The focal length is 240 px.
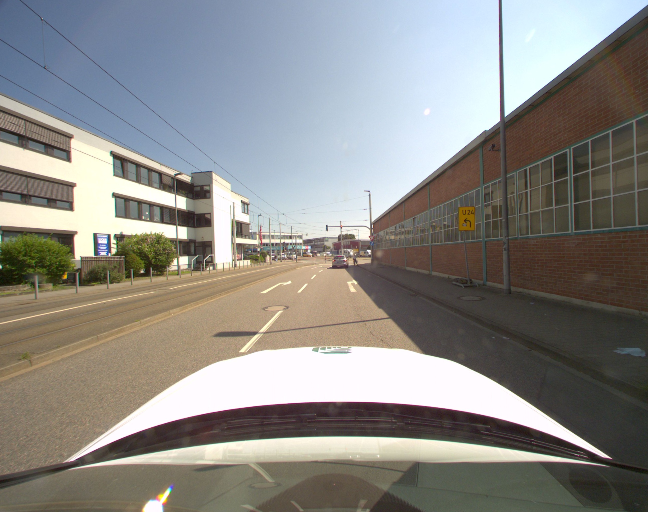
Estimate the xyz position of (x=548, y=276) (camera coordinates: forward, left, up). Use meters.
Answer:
(6.37, -5.77, -0.56)

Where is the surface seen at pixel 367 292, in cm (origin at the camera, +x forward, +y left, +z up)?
(977, -156, -151)

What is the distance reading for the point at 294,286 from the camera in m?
12.0

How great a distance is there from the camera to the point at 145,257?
63.1 ft

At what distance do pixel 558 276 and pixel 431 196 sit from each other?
847 cm

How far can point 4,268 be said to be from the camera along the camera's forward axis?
12119mm

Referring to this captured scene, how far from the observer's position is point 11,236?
14.5 m

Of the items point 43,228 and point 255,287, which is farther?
point 43,228

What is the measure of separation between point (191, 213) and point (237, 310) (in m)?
27.3

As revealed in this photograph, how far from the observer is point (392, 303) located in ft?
24.5

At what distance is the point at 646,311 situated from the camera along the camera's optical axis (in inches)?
172

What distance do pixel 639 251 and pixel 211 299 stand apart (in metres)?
11.0

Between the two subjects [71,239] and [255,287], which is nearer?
[255,287]

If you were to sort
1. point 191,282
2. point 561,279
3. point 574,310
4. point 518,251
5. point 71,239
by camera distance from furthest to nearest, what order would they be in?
1. point 71,239
2. point 191,282
3. point 518,251
4. point 561,279
5. point 574,310

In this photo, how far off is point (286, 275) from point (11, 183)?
17.2m

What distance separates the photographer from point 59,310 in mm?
6948

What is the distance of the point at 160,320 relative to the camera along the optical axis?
20.0 feet

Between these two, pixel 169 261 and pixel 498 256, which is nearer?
pixel 498 256

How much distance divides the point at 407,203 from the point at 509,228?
35.9ft

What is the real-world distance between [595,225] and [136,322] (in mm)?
10244

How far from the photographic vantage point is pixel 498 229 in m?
8.08

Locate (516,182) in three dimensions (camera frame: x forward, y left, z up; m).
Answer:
(8.54, -6.63, 2.51)

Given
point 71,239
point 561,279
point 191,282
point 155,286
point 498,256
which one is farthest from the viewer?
point 71,239
